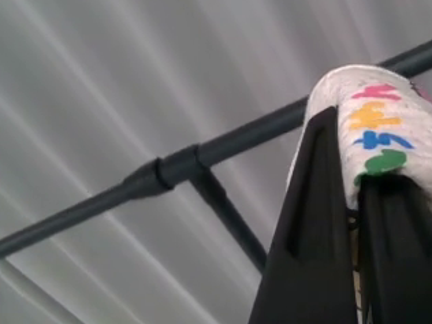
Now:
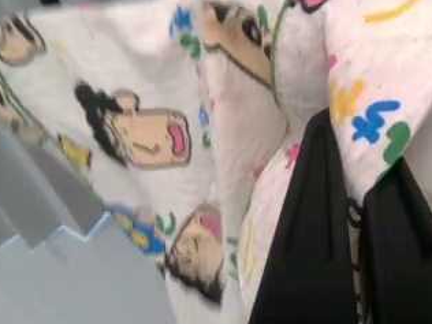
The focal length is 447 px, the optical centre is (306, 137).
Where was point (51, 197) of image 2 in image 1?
out of view
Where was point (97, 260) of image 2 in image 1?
out of view
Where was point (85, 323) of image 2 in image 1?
out of view
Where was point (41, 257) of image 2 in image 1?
out of view
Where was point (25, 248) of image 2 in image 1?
out of view
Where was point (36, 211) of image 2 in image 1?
out of view
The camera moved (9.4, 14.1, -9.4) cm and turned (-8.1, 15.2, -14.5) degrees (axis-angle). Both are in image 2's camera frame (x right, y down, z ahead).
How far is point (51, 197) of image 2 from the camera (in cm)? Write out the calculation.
Match in image 1: out of view, so can't triangulate
Estimated depth ~ 152.2 cm
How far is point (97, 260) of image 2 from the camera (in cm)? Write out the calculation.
Match in image 1: out of view, so can't triangulate
Estimated depth ~ 152.3 cm
